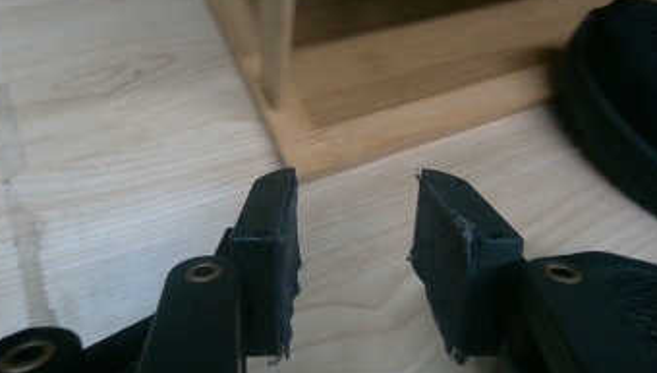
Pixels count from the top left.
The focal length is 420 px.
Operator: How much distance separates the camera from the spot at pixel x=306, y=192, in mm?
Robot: The spot at pixel x=306, y=192 appears at a camera distance of 194 millimetres.
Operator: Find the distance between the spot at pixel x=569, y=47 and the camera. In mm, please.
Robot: From the lens, the spot at pixel x=569, y=47 is about 222 millimetres away.
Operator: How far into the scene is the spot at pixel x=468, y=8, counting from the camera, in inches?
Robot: The range from the camera to the spot at pixel x=468, y=8 is 10.6 inches.
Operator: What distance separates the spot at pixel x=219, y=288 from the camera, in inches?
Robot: The spot at pixel x=219, y=288 has a depth from the camera of 2.7 inches.
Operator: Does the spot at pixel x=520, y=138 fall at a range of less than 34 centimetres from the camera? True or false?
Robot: True.
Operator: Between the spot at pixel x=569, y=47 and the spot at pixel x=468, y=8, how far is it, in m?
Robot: The spot at pixel x=468, y=8 and the spot at pixel x=569, y=47 sit about 0.071 metres from each other.
